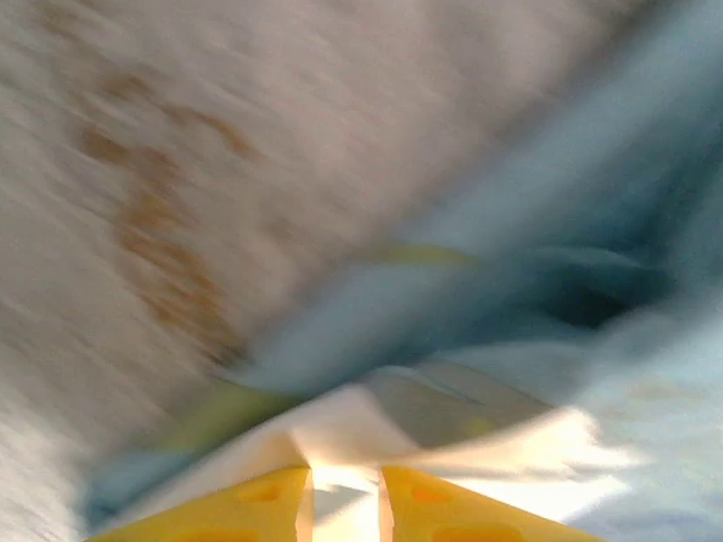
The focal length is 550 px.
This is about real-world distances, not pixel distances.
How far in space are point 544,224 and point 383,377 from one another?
0.036m

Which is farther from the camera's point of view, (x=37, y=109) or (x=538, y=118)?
(x=538, y=118)

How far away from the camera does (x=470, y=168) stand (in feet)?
0.276

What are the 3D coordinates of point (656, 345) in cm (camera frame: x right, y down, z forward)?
(5.1, 1.3, 9.6)

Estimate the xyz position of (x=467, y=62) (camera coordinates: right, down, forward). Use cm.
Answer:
(1.4, -2.8, 7.5)

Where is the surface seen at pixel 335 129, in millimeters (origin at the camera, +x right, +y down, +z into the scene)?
(-3, -18, 72)

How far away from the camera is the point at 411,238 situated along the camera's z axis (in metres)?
0.087

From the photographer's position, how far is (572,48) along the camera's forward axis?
80 mm

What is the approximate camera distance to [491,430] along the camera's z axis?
3.64 inches

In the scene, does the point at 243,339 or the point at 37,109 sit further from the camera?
the point at 243,339

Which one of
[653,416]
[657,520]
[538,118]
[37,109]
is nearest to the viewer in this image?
[37,109]

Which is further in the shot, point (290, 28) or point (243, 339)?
point (243, 339)

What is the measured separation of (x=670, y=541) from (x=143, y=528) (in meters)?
0.138

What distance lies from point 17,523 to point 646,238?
0.116m

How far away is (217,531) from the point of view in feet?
0.226

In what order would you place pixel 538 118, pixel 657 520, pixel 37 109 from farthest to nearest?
pixel 657 520 > pixel 538 118 > pixel 37 109

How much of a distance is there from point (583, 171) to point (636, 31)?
0.068 ft

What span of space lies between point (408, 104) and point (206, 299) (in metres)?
0.039

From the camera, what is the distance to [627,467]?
0.113m

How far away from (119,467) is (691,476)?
0.121 m

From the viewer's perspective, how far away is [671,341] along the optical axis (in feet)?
0.316

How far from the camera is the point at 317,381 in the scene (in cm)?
9.2

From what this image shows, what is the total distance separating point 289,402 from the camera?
0.300ft
